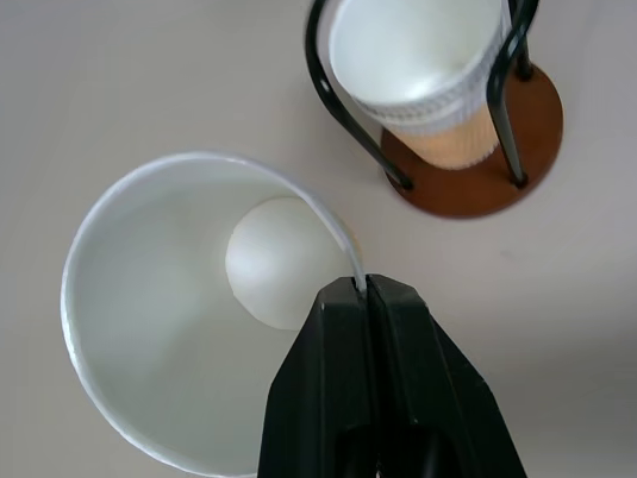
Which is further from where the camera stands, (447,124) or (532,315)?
(532,315)

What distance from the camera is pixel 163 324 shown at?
13.8 centimetres

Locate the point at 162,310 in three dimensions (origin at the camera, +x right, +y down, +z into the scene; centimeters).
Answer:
(-4.7, 2.2, 13.9)

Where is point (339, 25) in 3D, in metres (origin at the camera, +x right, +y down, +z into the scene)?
(0.010, -0.095, 0.212)

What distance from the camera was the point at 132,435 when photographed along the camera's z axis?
3.93 inches

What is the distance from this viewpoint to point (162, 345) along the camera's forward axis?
0.133 meters

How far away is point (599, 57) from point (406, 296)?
253 millimetres

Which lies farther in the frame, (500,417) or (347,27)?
(347,27)

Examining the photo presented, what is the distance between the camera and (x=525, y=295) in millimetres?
253

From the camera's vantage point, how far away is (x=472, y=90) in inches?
7.42

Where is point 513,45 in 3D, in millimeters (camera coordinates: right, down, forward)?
(66, -66, 161)

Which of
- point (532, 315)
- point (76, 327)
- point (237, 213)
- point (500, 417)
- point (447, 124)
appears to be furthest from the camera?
point (532, 315)

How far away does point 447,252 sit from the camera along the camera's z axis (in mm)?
274

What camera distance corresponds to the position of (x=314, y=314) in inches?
3.06

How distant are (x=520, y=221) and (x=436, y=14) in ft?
0.386

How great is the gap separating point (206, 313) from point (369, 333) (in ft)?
0.304

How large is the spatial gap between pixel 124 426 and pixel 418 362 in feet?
0.233

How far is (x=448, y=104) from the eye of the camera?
0.191 meters

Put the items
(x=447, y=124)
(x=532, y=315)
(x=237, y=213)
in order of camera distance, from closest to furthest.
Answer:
(x=237, y=213)
(x=447, y=124)
(x=532, y=315)

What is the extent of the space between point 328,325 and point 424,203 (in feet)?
0.719

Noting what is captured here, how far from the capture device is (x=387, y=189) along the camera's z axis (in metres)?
0.296

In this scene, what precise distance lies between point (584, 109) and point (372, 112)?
131 mm

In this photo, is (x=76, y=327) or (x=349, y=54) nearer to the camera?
(x=76, y=327)
